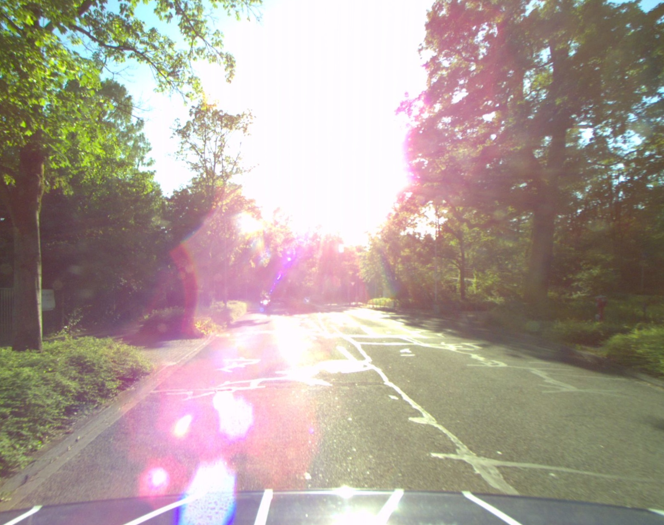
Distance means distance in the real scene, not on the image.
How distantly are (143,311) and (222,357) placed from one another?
14.2 metres

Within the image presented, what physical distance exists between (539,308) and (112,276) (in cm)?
2282

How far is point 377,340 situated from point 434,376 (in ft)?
22.4

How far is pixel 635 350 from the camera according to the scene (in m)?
9.63

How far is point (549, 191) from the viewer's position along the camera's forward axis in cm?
2056

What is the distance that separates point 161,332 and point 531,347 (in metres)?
13.4

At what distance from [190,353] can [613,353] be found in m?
10.8

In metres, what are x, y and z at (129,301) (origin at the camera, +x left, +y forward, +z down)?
(11.34, 19.72, 2.12)

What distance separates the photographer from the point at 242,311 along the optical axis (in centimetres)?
3033

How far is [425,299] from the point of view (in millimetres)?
40968

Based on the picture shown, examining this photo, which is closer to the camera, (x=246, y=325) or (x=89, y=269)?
(x=89, y=269)

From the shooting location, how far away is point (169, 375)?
26.0 ft

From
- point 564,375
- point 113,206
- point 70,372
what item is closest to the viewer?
point 70,372

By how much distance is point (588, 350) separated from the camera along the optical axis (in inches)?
486

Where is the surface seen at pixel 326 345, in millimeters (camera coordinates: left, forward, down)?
(336, 13769, 2994)

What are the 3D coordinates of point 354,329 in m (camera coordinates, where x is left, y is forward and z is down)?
(-0.96, 20.53, 3.57)

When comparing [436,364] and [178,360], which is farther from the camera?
[436,364]

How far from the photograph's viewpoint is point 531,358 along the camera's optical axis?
12.0m

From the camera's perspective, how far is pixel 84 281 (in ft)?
41.4

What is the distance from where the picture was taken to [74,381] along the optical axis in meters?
4.76

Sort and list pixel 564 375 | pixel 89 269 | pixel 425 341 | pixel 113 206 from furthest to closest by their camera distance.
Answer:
pixel 113 206 → pixel 425 341 → pixel 89 269 → pixel 564 375

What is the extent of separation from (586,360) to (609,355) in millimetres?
1295

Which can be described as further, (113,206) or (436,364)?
(113,206)
